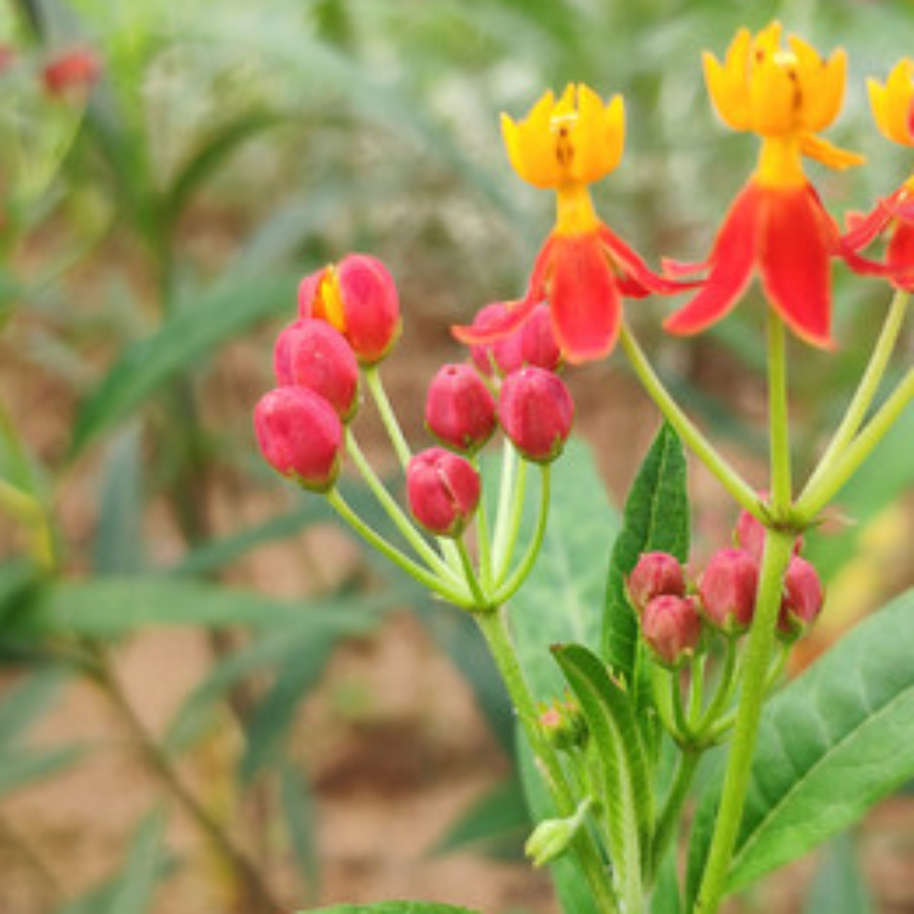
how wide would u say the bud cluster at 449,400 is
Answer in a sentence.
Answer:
I'd put it at 16 mm.
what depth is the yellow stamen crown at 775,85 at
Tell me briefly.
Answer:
Roughly 94 mm.
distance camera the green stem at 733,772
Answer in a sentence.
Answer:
It's 96 mm away.
